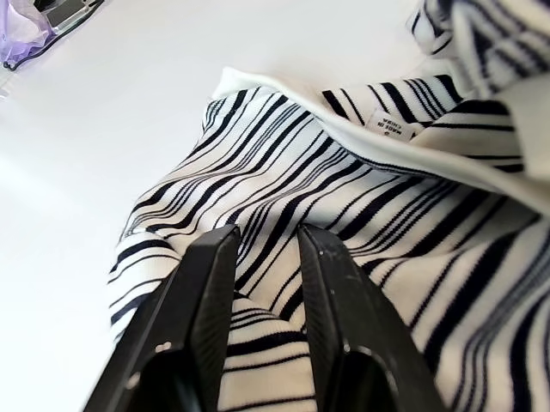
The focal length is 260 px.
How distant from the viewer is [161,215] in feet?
0.453

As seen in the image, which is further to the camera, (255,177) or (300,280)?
(255,177)

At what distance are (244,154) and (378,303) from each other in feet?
0.368

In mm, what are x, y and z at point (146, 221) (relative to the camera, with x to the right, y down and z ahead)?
(-69, 0, 137)

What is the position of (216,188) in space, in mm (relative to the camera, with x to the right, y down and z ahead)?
(-33, -18, 140)

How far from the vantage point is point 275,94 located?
0.499 ft

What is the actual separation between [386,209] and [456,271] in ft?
0.104

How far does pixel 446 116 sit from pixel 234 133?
0.359ft

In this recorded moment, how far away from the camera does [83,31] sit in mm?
402

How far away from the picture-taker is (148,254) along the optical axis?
0.367 feet

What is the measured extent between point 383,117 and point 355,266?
0.297 feet

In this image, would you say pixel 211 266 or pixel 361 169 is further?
pixel 361 169

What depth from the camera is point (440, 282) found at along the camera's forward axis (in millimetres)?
80

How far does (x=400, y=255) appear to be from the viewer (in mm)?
95

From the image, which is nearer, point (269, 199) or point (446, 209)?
point (446, 209)

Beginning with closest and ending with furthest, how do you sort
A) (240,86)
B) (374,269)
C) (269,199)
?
1. (374,269)
2. (269,199)
3. (240,86)

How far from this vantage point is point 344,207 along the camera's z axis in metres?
0.109

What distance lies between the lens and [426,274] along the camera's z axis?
86 millimetres

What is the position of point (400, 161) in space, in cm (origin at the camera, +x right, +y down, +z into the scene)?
(4.5, -2.2, 9.7)

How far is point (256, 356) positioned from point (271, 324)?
0.012 m

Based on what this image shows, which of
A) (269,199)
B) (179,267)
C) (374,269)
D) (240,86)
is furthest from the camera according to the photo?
(240,86)

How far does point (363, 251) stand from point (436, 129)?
0.218 ft

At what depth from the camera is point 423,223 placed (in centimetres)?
9.6
